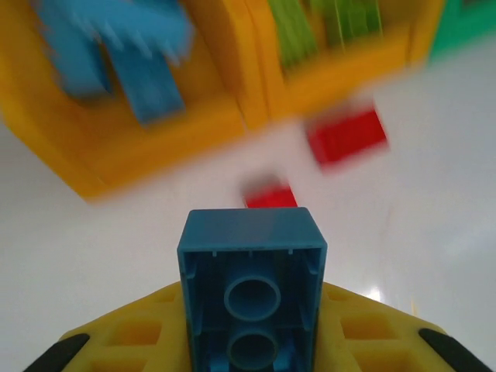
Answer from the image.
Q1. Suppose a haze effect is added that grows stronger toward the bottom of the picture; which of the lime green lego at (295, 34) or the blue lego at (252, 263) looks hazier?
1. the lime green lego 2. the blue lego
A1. 2. the blue lego

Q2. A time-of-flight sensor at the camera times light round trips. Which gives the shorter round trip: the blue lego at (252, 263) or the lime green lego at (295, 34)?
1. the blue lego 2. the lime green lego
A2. 1. the blue lego

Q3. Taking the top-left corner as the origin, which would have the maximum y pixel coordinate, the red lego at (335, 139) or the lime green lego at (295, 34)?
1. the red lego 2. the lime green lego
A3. 1. the red lego

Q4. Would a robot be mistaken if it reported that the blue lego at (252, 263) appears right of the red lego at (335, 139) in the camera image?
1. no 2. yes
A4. 2. yes

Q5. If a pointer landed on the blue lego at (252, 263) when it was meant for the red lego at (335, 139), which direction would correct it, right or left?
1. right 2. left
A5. 1. right

